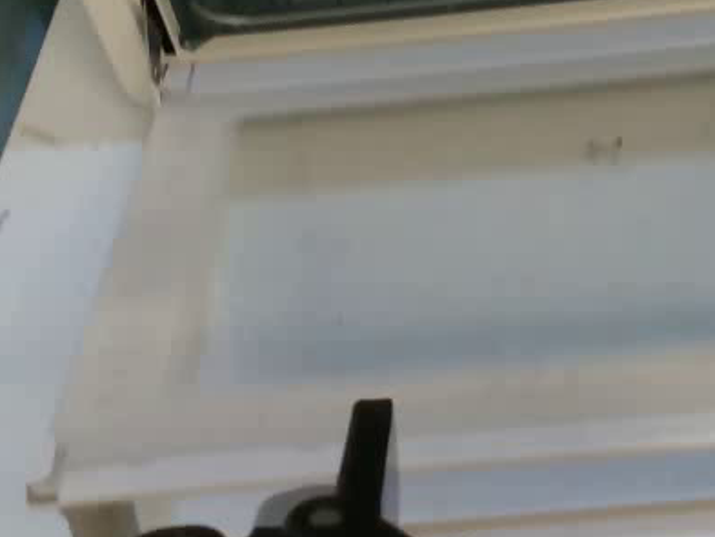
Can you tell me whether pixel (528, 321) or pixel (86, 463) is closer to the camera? pixel (86, 463)
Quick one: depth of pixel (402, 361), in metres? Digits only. 0.454
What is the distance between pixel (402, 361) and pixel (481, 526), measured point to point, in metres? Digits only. 0.134
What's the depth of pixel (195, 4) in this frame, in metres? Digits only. 0.497
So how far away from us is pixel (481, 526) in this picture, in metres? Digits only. 0.327
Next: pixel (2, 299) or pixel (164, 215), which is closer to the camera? pixel (164, 215)
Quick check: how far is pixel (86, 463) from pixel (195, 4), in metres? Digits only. 0.256
